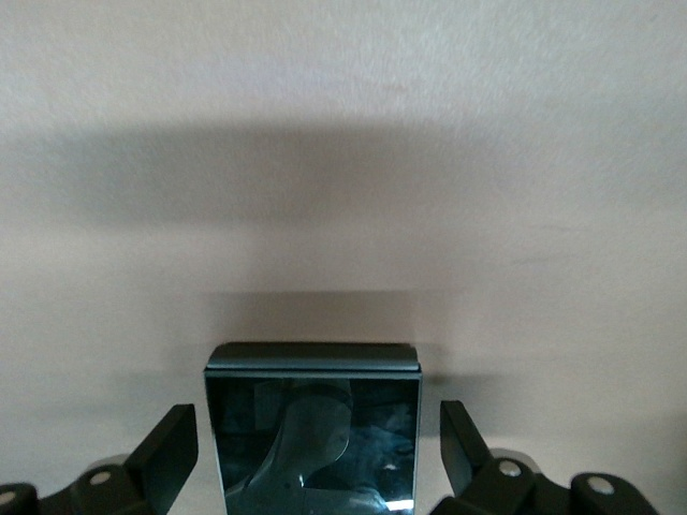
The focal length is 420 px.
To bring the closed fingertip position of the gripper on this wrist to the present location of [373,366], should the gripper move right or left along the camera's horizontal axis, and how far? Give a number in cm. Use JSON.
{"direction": "right", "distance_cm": 1.9}

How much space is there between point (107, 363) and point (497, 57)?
0.165m

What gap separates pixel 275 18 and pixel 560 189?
0.319 feet

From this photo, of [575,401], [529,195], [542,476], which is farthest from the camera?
[575,401]

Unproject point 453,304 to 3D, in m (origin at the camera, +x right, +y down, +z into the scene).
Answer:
(0.036, 0.015, 0.139)

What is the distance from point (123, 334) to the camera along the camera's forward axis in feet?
0.483

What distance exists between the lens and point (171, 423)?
0.133 meters

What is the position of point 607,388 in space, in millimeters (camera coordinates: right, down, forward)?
(94, 47, 148)

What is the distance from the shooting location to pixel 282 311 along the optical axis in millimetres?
143

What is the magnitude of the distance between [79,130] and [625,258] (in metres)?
0.175

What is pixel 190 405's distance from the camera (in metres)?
0.145

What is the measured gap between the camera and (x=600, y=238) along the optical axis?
131mm

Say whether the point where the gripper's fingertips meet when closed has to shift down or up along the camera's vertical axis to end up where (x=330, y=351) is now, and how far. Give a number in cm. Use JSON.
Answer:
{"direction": "up", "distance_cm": 2.8}

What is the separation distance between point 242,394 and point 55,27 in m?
0.121

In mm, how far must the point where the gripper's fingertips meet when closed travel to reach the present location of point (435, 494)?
58

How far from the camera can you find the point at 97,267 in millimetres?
139

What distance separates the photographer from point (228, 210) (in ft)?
0.433

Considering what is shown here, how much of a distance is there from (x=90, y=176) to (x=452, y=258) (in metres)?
0.118

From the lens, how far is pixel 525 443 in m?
0.157

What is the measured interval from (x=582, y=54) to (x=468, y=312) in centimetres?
8.3

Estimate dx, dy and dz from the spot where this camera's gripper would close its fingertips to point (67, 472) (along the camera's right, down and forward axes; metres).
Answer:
(-0.104, 0.028, 0.005)

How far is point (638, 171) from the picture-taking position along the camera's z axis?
0.406ft

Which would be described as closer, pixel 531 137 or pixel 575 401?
pixel 531 137

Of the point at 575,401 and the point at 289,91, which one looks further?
the point at 575,401

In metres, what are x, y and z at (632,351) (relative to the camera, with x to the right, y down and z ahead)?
(0.099, 0.032, 0.143)

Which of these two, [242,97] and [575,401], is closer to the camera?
[242,97]

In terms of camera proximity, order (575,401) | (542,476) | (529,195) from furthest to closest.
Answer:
(575,401)
(529,195)
(542,476)
